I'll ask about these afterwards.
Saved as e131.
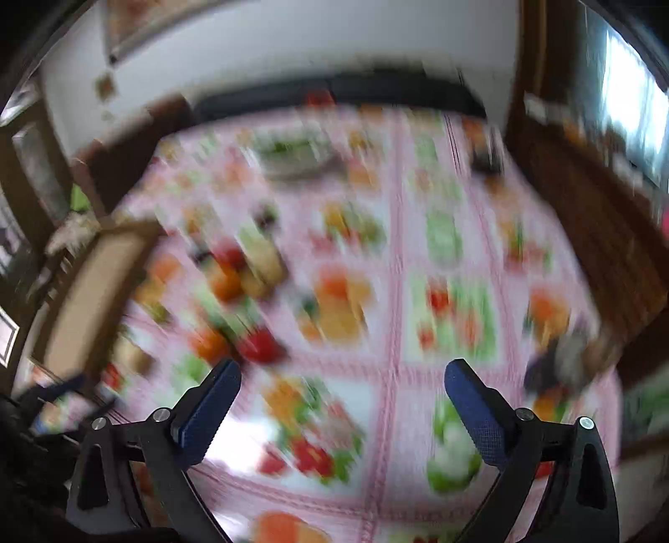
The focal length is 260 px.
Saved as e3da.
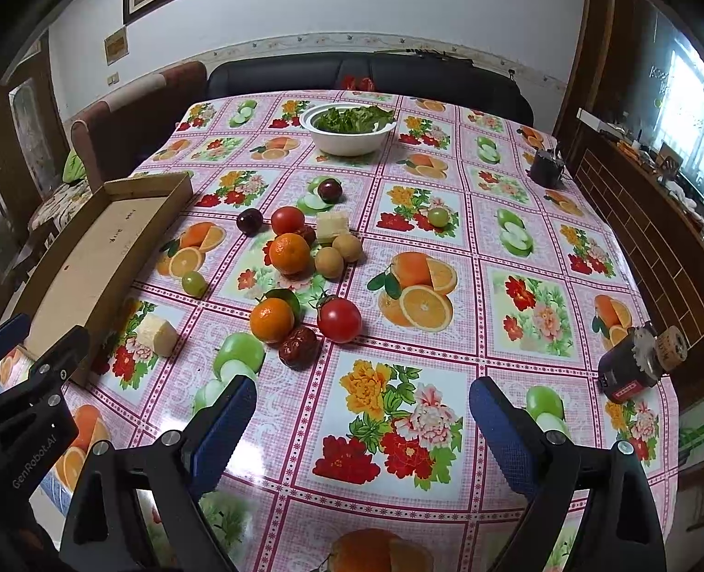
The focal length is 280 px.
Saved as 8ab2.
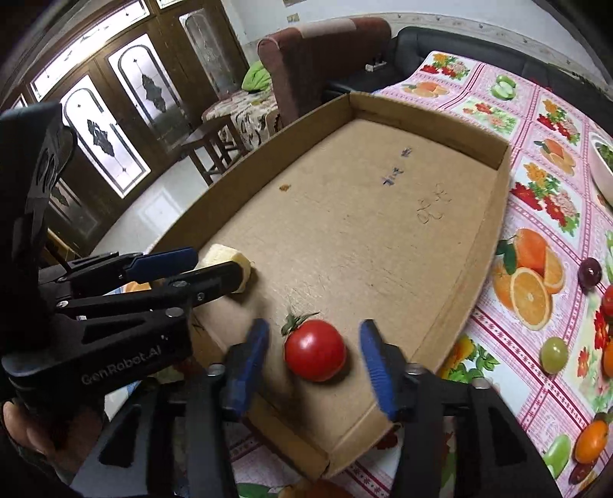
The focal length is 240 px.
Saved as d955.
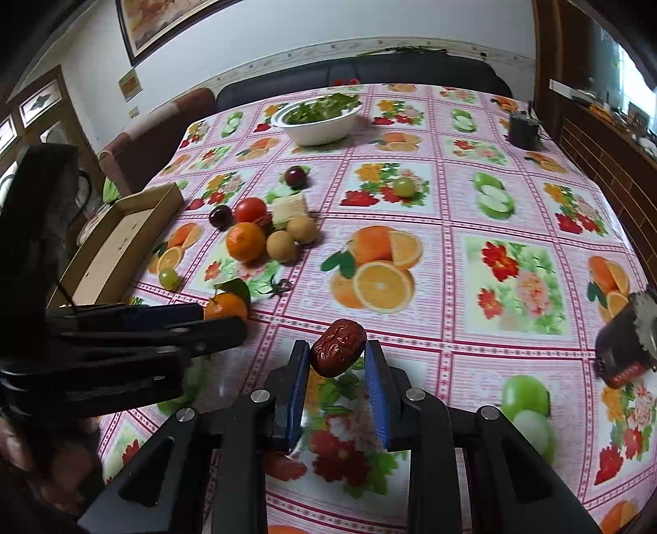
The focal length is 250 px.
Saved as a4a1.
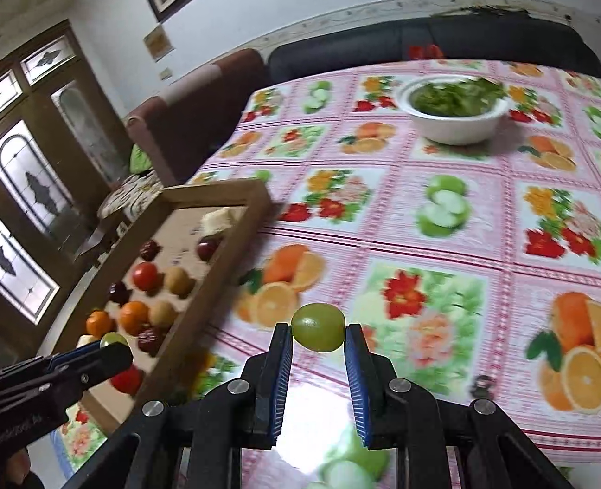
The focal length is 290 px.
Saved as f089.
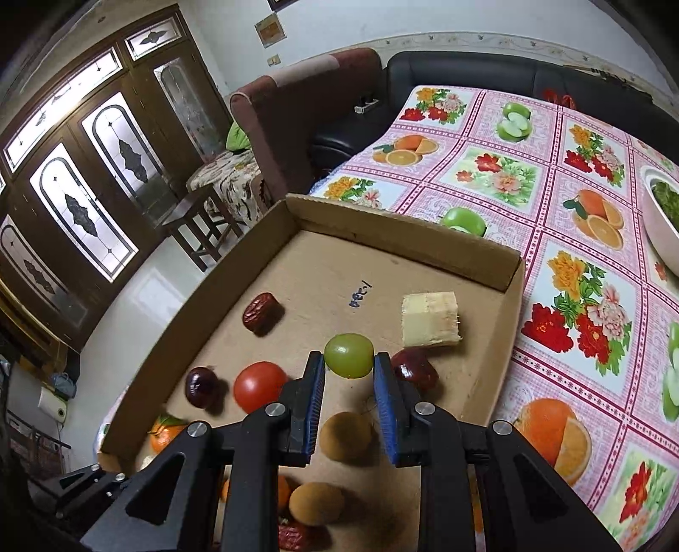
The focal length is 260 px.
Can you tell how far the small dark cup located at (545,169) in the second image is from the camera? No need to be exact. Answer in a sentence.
The estimated depth of the small dark cup located at (545,169) in the second image from the camera is 15 inches.
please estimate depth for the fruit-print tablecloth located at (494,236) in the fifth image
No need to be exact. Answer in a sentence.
The z-distance from the camera to the fruit-print tablecloth located at (494,236) in the fifth image is 8 inches.
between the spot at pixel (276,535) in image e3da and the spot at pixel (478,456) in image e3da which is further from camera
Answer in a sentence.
As for the spot at pixel (276,535) in image e3da and the spot at pixel (478,456) in image e3da, the farther away is the spot at pixel (478,456) in image e3da.
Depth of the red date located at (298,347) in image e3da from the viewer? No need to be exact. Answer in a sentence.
The z-distance from the camera to the red date located at (298,347) in image e3da is 8 inches.
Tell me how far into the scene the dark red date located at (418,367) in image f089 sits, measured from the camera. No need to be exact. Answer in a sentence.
Relative to the camera, the dark red date located at (418,367) in image f089 sits at a depth of 5 inches.
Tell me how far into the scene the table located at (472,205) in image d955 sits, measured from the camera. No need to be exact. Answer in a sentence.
The range from the camera to the table located at (472,205) in image d955 is 9 inches.
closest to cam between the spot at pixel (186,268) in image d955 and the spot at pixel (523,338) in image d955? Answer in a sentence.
Of the spot at pixel (523,338) in image d955 and the spot at pixel (186,268) in image d955, the one nearer the lens is the spot at pixel (523,338) in image d955.
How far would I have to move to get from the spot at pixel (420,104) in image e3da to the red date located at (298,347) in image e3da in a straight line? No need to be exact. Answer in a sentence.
Measured in 3D, the distance from the spot at pixel (420,104) in image e3da to the red date located at (298,347) in image e3da is 21 inches.
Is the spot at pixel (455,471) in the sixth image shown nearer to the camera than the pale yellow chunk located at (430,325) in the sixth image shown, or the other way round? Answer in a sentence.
When the pale yellow chunk located at (430,325) in the sixth image shown and the spot at pixel (455,471) in the sixth image shown are compared by distance to the camera, the closer is the spot at pixel (455,471) in the sixth image shown.
